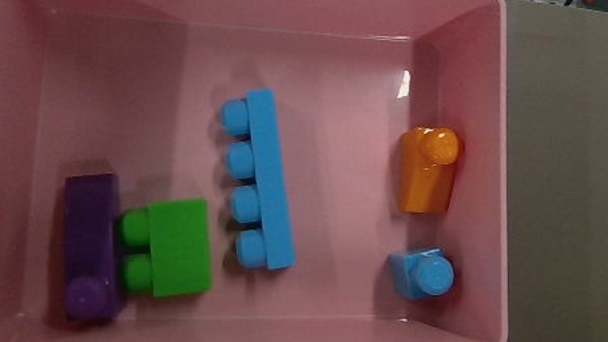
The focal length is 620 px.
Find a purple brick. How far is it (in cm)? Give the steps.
Pixel: (92, 286)
Edges: (94, 175), (94, 319)
Size in pixels = 319 − 175 = 144 px
Real size ≈ 9.6 cm
Depth = focal length × real size / size in pixels = 620 × 9.6 / 144 = 41.3 cm
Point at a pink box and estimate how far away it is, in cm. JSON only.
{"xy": [111, 52], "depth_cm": 46.1}
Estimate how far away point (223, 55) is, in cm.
47.8
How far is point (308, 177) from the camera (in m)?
0.480
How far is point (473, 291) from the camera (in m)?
0.428
